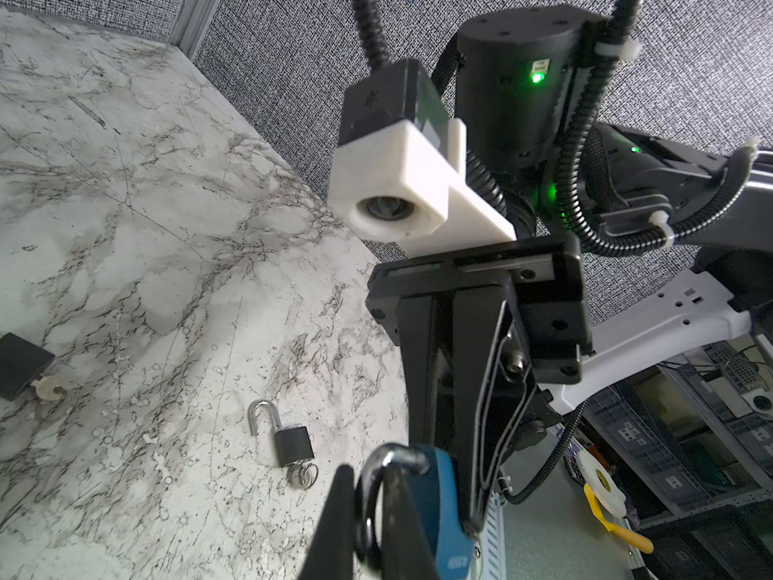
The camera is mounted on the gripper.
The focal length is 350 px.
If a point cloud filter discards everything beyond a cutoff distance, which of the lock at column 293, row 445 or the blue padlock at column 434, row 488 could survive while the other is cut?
The blue padlock
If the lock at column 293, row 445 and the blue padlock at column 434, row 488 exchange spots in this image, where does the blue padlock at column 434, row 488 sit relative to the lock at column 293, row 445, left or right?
Left
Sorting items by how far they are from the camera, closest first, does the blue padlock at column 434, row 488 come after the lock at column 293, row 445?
No
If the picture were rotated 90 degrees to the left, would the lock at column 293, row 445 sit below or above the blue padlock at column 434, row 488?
Below
